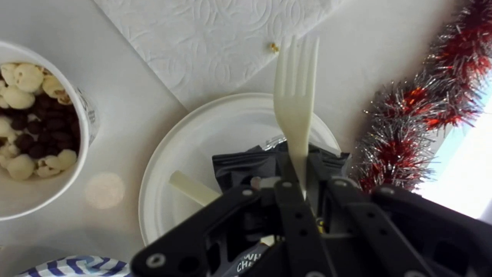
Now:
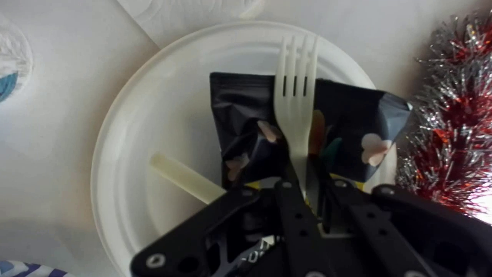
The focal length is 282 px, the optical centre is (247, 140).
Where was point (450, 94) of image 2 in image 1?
[382, 140]
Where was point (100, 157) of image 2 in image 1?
[147, 186]
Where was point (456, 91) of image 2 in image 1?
[387, 138]
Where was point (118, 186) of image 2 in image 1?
[157, 205]
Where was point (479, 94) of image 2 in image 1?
[402, 140]
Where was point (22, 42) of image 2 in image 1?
[97, 110]
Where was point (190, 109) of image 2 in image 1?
[205, 150]
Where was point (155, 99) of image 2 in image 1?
[183, 146]
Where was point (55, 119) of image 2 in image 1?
[113, 159]
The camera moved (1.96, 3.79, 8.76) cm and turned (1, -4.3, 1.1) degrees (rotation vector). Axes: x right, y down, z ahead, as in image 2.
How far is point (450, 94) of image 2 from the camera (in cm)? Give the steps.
Same point in image 1: (382, 140)
Lens distortion: small
With the camera's turn undone = (382, 140) rotated by (-1, 4.3, -1.1) degrees = (409, 142)
Parallax in y = 142 - 94 = 48 px
Pixels from centre = 142 - 140 = 2 px
Depth = (focal length * move down - pixels from centre * move ahead) / parallax = (282 * 3.79 - 2 * 8.76) / 48 = (1068.78 - 17.52) / 48 = 1051.26 / 48 = 21.9 cm
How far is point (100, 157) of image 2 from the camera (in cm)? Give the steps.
Same point in image 1: (147, 186)
Lens distortion: small
With the camera's turn undone = (147, 186) rotated by (-1, 4.3, -1.1) degrees = (171, 192)
Parallax in x = 171 - 100 = 71 px
Pixels from centre = 171 - 247 = -76 px
Depth = (focal length * move right - pixels from centre * move ahead) / parallax = (282 * 1.96 - (-76) * 8.76) / 71 = (552.72 - (-665.76)) / 71 = 1218.48 / 71 = 17.2 cm
